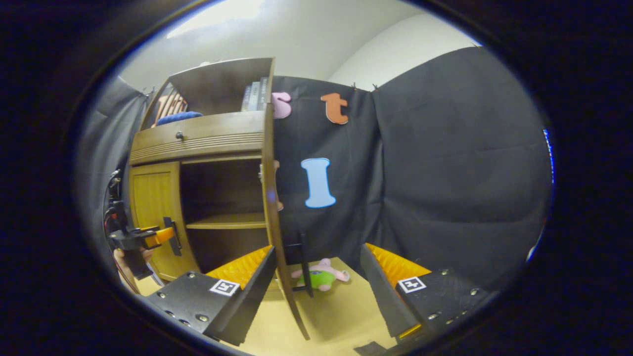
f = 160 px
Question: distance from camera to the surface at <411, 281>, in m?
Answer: Around 0.064 m.

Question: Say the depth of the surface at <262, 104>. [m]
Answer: Around 0.533 m.

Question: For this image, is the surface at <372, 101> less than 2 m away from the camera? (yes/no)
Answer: Yes.

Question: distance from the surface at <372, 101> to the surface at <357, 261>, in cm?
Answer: Around 139.2 cm.

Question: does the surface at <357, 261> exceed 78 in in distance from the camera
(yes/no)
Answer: No.

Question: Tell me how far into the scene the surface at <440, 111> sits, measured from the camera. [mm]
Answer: Around 601 mm.

